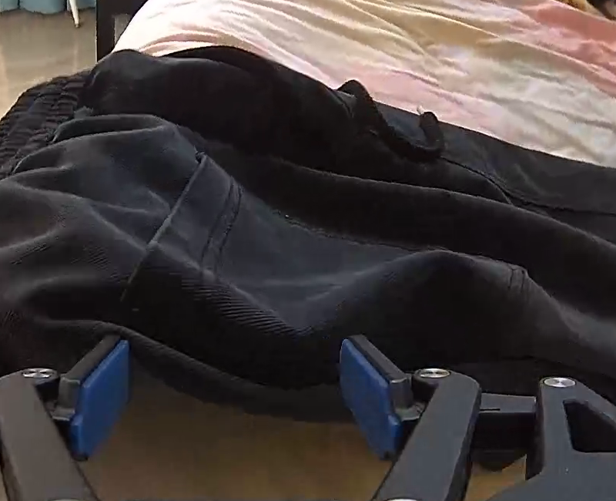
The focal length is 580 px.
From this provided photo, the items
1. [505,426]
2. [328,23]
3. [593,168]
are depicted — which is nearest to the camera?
[505,426]

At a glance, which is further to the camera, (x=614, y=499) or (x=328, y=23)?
(x=328, y=23)

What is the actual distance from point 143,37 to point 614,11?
4.744 ft

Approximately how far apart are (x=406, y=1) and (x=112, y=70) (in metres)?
0.449

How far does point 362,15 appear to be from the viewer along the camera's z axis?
0.635 metres

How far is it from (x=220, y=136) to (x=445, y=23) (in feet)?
1.339

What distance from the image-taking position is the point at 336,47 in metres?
0.582

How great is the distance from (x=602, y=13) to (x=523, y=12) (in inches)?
37.34

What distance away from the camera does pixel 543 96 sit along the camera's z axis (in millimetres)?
612

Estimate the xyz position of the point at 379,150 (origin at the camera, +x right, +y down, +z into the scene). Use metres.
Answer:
(0.052, -0.071, 0.408)

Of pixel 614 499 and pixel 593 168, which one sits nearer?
pixel 614 499

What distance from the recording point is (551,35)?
2.374ft

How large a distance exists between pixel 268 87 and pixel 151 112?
3.50 inches

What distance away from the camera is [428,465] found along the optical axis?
7.6cm

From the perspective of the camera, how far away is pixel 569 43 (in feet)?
2.369

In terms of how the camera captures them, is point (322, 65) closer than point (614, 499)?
No

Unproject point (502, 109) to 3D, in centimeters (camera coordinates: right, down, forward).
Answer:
(21.0, -14.5, 57.4)

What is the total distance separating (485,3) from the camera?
0.733m

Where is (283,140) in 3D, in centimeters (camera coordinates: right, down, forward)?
(-1.7, -7.9, 40.8)

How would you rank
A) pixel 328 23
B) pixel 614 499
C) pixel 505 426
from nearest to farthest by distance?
pixel 614 499, pixel 505 426, pixel 328 23

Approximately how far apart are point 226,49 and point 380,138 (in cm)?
13.2

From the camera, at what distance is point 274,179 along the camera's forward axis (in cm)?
37.2

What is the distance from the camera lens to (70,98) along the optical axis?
38.8 centimetres
